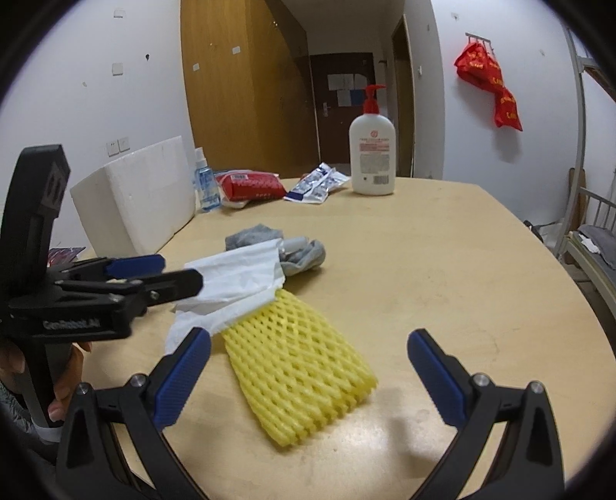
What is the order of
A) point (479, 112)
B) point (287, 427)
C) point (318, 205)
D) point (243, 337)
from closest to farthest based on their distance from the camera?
point (287, 427) → point (243, 337) → point (318, 205) → point (479, 112)

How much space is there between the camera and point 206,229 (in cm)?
36.0

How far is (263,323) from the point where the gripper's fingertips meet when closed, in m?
0.039

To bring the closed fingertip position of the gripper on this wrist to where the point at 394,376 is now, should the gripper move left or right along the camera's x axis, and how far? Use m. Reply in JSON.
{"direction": "right", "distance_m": 0.056}

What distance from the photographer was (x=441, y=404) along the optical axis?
68mm

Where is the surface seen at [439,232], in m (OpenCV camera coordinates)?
(0.175, -0.039, 0.279)

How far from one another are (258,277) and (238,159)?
1.733 metres

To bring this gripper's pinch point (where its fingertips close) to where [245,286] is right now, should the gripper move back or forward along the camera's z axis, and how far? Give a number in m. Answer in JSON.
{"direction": "forward", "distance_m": 0.054}

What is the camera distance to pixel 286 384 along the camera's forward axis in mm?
108

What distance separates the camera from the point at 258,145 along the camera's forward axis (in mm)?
1554

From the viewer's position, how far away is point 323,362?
11.7cm

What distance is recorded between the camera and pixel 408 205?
14.15 inches

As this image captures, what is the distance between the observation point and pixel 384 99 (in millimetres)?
3033

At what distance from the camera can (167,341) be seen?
0.561 ft

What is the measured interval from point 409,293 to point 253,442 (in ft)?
0.565

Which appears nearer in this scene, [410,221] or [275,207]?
[410,221]

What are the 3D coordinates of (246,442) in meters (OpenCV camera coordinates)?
(-0.037, 0.108, 0.106)

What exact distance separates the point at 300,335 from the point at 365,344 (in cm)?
5.4

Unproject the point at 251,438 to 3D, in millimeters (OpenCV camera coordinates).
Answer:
(-34, 106, 109)

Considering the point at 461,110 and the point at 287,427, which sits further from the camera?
the point at 461,110

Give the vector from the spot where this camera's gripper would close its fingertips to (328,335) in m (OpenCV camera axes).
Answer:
(0.011, 0.007, 0.006)

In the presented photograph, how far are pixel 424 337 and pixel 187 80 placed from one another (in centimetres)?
212.6

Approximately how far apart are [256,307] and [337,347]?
0.062 meters

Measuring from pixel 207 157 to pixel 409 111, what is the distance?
228.8cm

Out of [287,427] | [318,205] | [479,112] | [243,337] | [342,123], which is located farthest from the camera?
[342,123]

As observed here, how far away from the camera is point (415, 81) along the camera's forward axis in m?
1.474

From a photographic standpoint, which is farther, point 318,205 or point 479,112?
point 479,112
